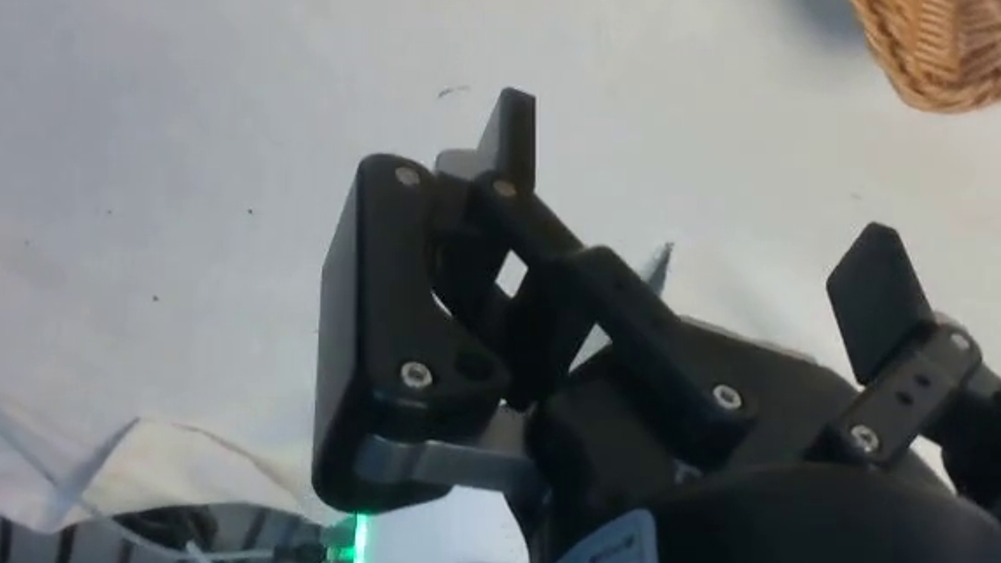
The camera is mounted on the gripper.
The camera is 43.9 centimetres above the work surface.
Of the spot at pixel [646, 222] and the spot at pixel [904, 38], the spot at pixel [904, 38] is higher.
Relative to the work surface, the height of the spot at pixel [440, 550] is 8.8 centimetres.
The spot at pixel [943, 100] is 6.4 centimetres above the work surface.
